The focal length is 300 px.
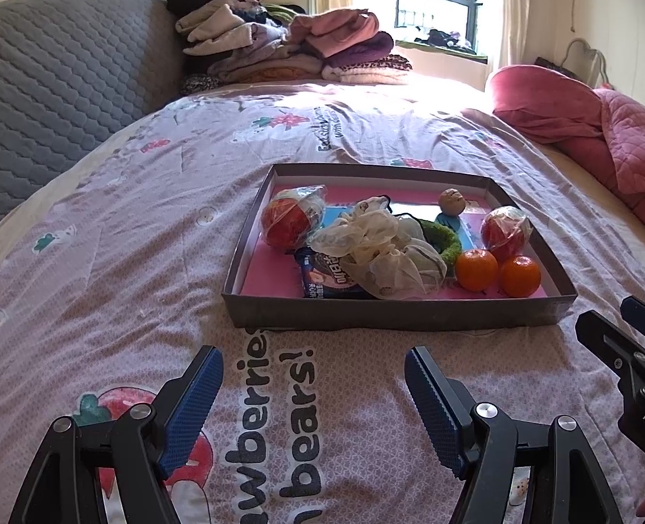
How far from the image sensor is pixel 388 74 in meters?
1.034

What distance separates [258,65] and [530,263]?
1236mm

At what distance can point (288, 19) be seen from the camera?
1.314 metres

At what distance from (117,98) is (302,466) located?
1.035 m

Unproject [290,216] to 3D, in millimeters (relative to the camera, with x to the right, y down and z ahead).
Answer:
(-27, -38, 246)

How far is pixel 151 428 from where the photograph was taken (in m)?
0.064

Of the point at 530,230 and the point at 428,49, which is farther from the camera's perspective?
the point at 428,49

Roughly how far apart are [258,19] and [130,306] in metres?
1.388

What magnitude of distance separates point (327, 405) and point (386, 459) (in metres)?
0.049

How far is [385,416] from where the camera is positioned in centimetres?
16.0

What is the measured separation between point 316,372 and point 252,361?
4.6 cm

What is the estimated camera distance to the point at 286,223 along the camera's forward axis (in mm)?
245

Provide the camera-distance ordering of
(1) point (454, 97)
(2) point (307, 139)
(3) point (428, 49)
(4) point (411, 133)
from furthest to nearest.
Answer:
(3) point (428, 49)
(1) point (454, 97)
(4) point (411, 133)
(2) point (307, 139)

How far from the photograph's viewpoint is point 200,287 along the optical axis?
0.242 m

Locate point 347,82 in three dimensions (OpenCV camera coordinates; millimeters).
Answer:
(100, -708, 1021)

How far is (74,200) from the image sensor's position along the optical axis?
34.5 centimetres

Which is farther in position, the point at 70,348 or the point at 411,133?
the point at 411,133

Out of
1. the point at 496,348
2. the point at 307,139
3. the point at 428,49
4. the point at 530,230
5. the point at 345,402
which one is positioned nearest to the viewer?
the point at 345,402

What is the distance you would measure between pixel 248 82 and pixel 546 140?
1.115 metres

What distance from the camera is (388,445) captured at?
0.146 metres

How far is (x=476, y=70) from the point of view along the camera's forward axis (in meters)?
2.170

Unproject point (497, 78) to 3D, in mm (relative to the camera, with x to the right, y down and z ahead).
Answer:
(547, -579, 687)

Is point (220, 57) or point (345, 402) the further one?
point (220, 57)
